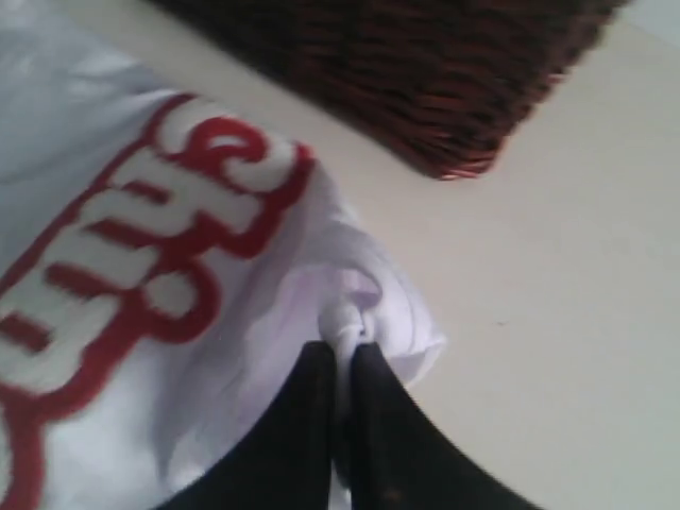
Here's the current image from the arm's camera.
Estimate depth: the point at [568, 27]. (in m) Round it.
0.20m.
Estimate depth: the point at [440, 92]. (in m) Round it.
0.26m.
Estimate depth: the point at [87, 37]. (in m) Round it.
0.30m.
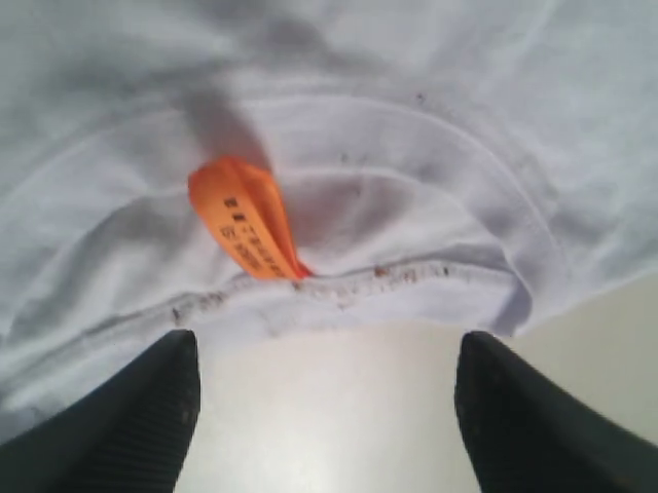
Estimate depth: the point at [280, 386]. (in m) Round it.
0.19m.
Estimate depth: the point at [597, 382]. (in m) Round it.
0.22m.
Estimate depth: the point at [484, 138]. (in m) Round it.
0.15m.
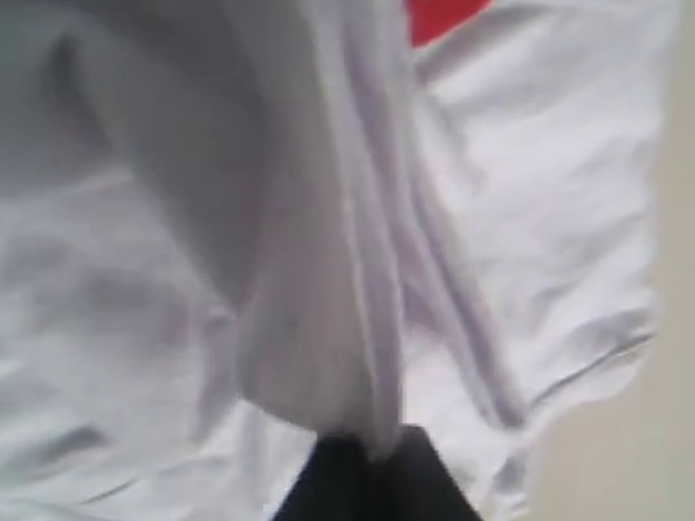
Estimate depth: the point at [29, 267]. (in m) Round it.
0.15m.
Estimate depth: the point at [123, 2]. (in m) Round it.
0.13m.
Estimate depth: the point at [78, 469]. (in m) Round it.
0.17m.
